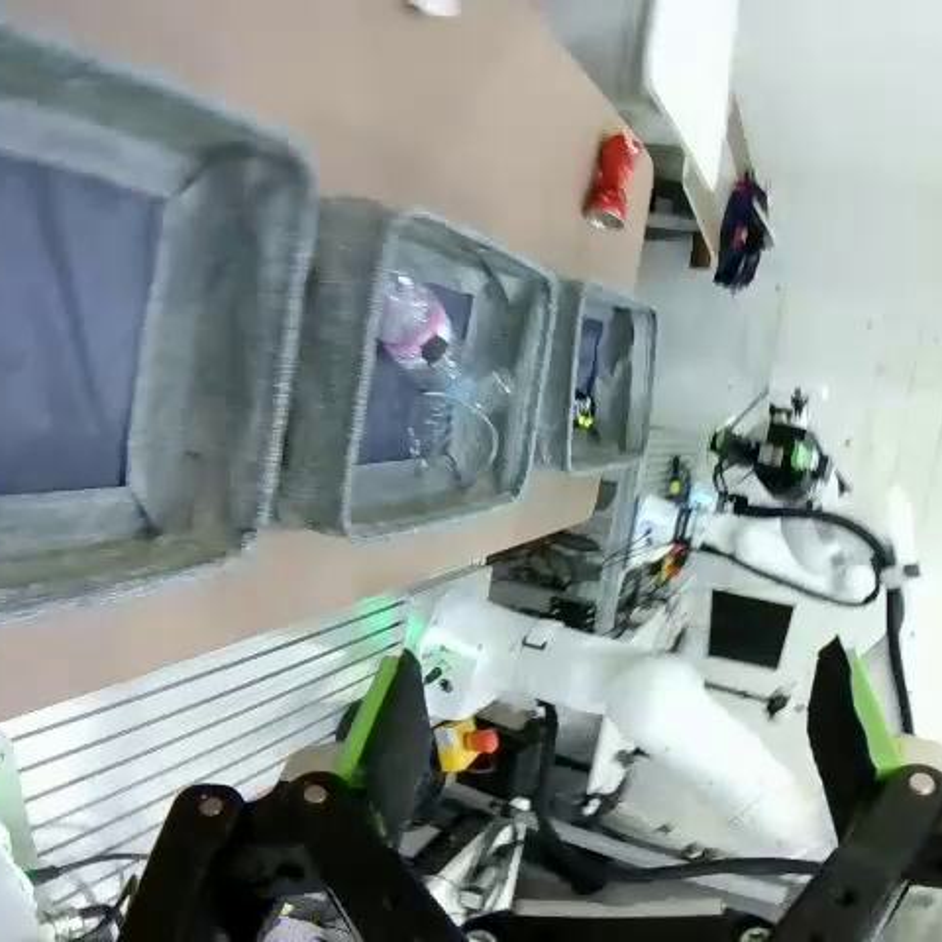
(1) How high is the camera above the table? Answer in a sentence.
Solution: It's 346 millimetres up.
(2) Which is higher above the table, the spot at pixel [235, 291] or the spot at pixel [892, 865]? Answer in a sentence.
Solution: The spot at pixel [892, 865] is higher.
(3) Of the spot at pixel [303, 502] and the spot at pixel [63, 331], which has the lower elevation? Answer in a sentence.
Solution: It's the spot at pixel [63, 331].
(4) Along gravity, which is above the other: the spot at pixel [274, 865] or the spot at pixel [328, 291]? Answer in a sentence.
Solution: The spot at pixel [274, 865] is higher.
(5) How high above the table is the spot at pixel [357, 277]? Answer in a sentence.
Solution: It's 71 millimetres up.
